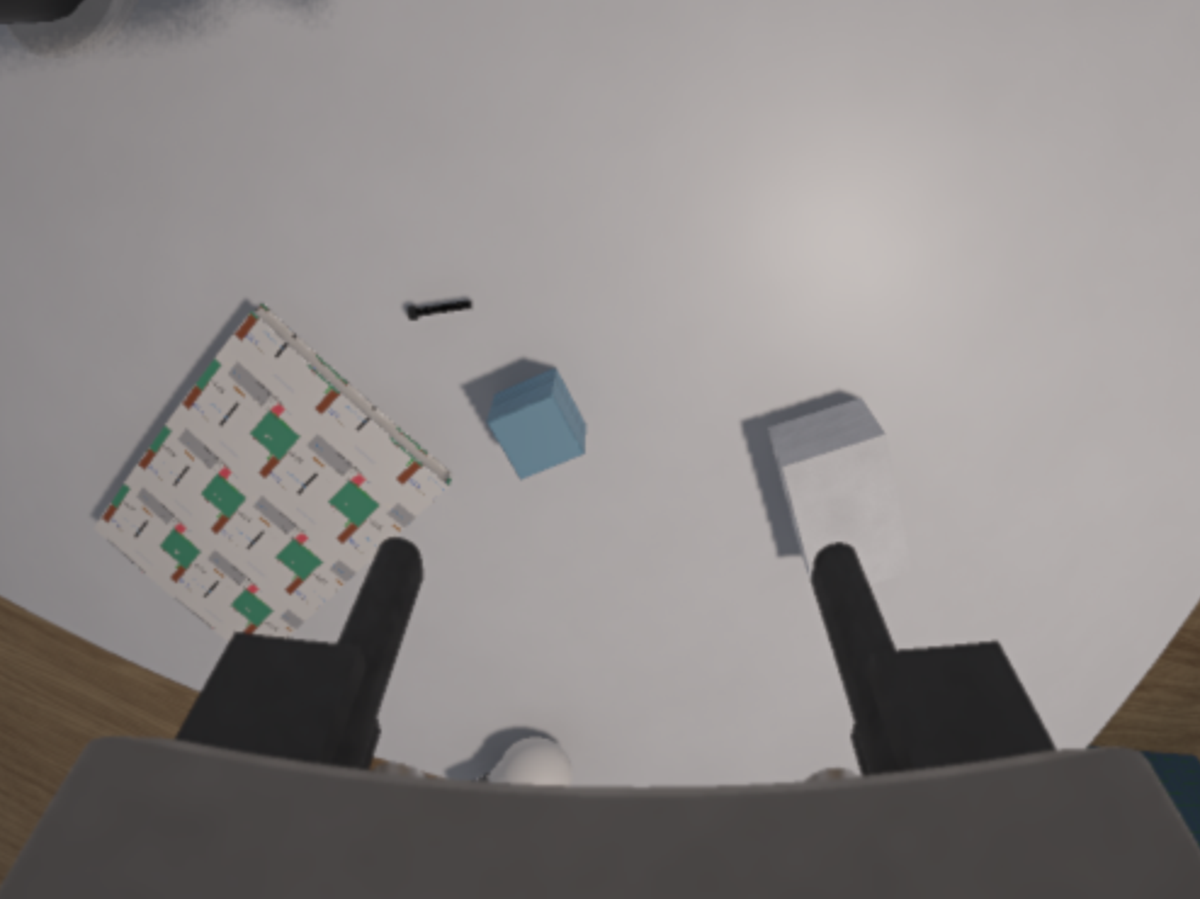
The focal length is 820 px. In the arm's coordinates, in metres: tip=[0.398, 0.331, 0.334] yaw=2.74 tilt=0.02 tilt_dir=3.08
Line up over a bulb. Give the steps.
Bulb: pixel (533, 764)
Where the gripper would land: (611, 207)
Error right in the picture ≈ -0.048 m
Error up in the picture ≈ -0.334 m
Picture right, in the arm's axes = (cos(yaw), sin(yaw)) = (cos(2.74), sin(2.74)) = (-0.920, 0.391)
Picture up, in the arm's axes = (-sin(yaw), cos(yaw)) = (-0.391, -0.920)
Move = error right * picture right + error up * picture up = -0.048 * (-0.920, 0.391) + (-0.334) * (-0.391, -0.920) = (0.175, 0.289) m
Target = tip + move = (0.398, 0.331) + (0.175, 0.289) = (0.573, 0.620) m
Distance to move = sqrt(0.175^2 + 0.289^2) = 0.338 m
Lined up before the move (within 0.02 m)? 0.338 >= 0.02, so no
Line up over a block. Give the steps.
Block: pixel (538, 423)
Where the gripper would land: (611, 207)
Error right in the picture ≈ -0.034 m
Error up in the picture ≈ -0.095 m
Picture right, in the arm's axes = (cos(yaw), sin(yaw)) = (cos(2.74), sin(2.74)) = (-0.920, 0.391)
Picture up, in the arm's axes = (-sin(yaw), cos(yaw)) = (-0.391, -0.920)
Move = error right * picture right + error up * picture up = -0.034 * (-0.920, 0.391) + (-0.095) * (-0.391, -0.920) = (0.068, 0.074) m
Target = tip + move = (0.398, 0.331) + (0.068, 0.074) = (0.466, 0.405) m
Distance to move = sqrt(0.068^2 + 0.074^2) = 0.100 m
Lined up before the move (within 0.02 m)? 0.100 >= 0.02, so no
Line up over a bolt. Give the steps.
Bolt: pixel (438, 309)
Where the gripper would land: (611, 207)
Error right in the picture ≈ -0.084 m
Error up in the picture ≈ -0.049 m
Picture right, in the arm's axes = (cos(yaw), sin(yaw)) = (cos(2.74), sin(2.74)) = (-0.920, 0.391)
Picture up, in the arm's axes = (-sin(yaw), cos(yaw)) = (-0.391, -0.920)
Move = error right * picture right + error up * picture up = -0.084 * (-0.920, 0.391) + (-0.049) * (-0.391, -0.920) = (0.096, 0.012) m
Target = tip + move = (0.398, 0.331) + (0.096, 0.012) = (0.494, 0.343) m
Distance to move = sqrt(0.096^2 + 0.012^2) = 0.097 m
Lined up before the move (within 0.02 m)? 0.097 >= 0.02, so no
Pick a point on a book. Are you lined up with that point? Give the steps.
Book: pixel (268, 487)
Where the gripper would land: (611, 207)
Error right in the picture ≈ -0.187 m
Error up in the picture ≈ -0.147 m
Picture right, in the arm's axes = (cos(yaw), sin(yaw)) = (cos(2.74), sin(2.74)) = (-0.920, 0.391)
Picture up, in the arm's axes = (-sin(yaw), cos(yaw)) = (-0.391, -0.920)
Move = error right * picture right + error up * picture up = -0.187 * (-0.920, 0.391) + (-0.147) * (-0.391, -0.920) = (0.230, 0.062) m
Target = tip + move = (0.398, 0.331) + (0.230, 0.062) = (0.628, 0.393) m
Distance to move = sqrt(0.230^2 + 0.062^2) = 0.238 m
Lined up (within 0.02 m)? 0.238 >= 0.02, so no
